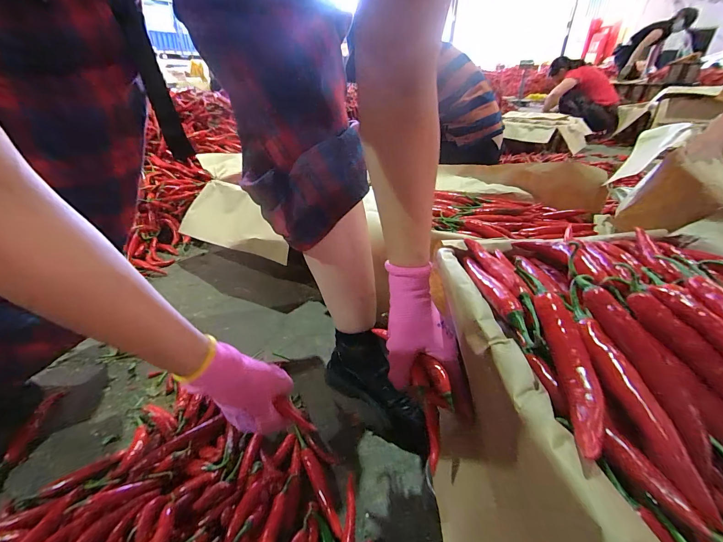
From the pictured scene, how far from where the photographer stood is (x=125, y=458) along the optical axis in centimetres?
49.8

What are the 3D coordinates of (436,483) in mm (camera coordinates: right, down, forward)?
(81, 231, 362)

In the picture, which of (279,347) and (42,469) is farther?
(279,347)

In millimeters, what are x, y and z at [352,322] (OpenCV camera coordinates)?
(-14, 84, 539)

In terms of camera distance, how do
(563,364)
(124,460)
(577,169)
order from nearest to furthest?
(563,364), (124,460), (577,169)

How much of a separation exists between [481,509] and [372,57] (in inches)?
17.07

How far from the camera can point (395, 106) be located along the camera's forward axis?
1.063ft

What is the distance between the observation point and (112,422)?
561 millimetres

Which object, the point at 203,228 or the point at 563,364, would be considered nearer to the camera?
the point at 563,364

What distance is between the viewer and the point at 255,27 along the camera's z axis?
38.0 cm

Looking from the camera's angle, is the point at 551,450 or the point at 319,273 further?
the point at 319,273

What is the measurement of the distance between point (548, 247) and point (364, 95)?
245 mm

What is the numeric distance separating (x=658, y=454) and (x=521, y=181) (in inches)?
32.21

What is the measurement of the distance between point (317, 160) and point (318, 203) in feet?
0.17

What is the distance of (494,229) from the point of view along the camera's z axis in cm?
64.8

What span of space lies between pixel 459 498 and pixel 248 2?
57.6cm

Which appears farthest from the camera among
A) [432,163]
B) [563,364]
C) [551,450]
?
[432,163]

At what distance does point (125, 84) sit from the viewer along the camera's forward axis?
446 millimetres

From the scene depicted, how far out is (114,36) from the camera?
0.42 m

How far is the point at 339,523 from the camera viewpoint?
0.43 metres

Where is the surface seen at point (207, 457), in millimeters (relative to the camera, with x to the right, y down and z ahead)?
(-210, 254, 453)

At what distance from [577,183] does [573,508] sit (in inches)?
33.06

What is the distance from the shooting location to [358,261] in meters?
0.50
